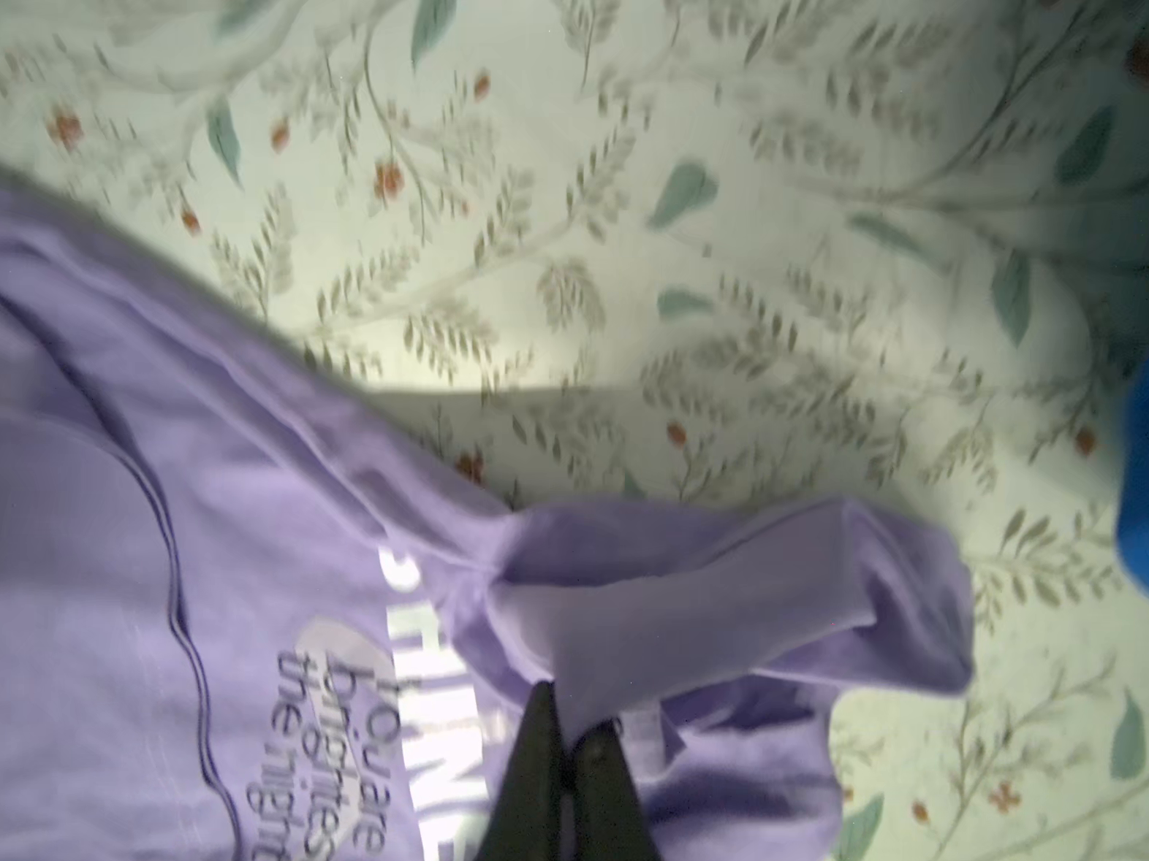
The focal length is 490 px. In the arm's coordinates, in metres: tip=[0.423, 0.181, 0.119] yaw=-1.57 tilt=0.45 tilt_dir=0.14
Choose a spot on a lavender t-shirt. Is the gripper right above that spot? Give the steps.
Lavender t-shirt: pixel (85, 567)
Where the gripper would land: (582, 577)
Gap right in the picture ≈ -0.215 m
Gap up in the picture ≈ -0.008 m (as if seen from straight overhead; perspective puts the point's pixel above the landing spot)
Picture right, in the arm's axes = (cos(yaw), sin(yaw)) = (cos(-1.57), sin(-1.57)) = (0.001, -1.000)
Picture up, in the arm's axes = (-sin(yaw), cos(yaw)) = (1.000, 0.001)
Move = gap right · picture right + gap up · picture up = -0.215 · (0.001, -1.000) + (-0.008) · (1.000, 0.001) = (-0.008, 0.215) m
New position = tip + move = (0.423, 0.181) + (-0.008, 0.215) = (0.415, 0.396) m
Distance to move = √((-0.008)² + 0.215²) = 0.215 m
Lined up (within 0.02 m)? 0.215 ≥ 0.02, so no
